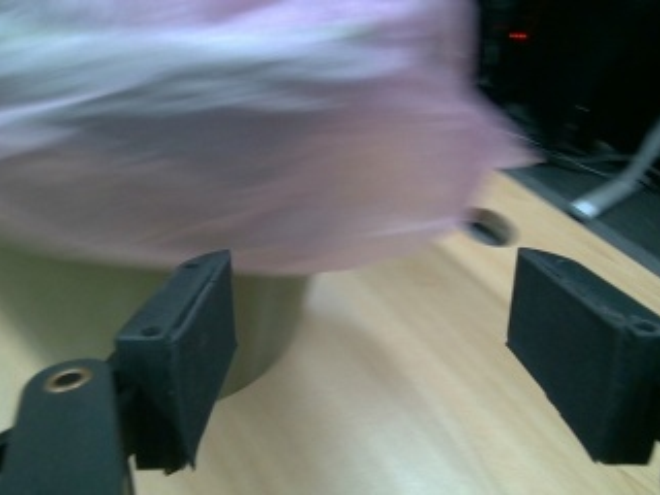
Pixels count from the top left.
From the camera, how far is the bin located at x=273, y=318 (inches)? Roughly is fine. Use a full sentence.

The camera depth at the bin located at x=273, y=318 is 9 in.

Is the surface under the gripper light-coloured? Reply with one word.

Yes

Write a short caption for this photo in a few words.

Gripper near a pink-lined container

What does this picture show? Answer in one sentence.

Two black gripper fingers are open above a light wooden surface, next to a pale greenish container with blurry, thin pink material draped over its top.

